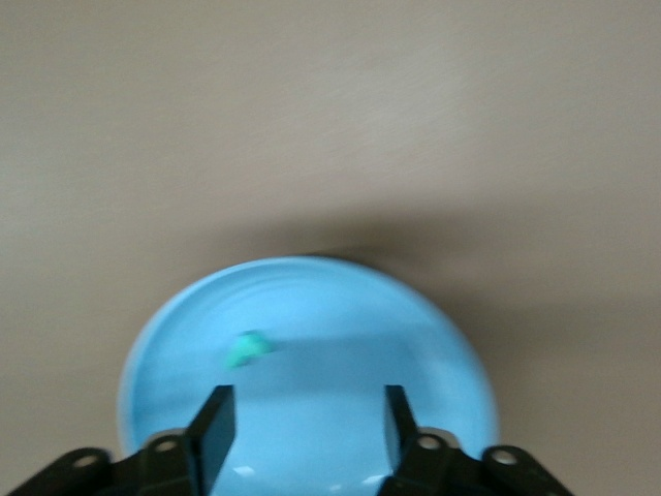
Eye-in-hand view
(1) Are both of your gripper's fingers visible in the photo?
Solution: Yes, both fingers can be seen at the bottom of the photo.
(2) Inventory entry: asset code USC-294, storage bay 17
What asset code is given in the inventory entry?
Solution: USC-294
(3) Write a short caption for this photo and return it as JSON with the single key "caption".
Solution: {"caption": "A robot gripper above a blue plate holding a small teal object"}
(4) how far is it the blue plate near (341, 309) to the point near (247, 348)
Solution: 5.6 centimeters
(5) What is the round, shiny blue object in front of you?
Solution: It looks like a blue plate.
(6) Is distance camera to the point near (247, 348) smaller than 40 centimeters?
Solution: yes
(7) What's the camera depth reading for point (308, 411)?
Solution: 22.7 centimeters
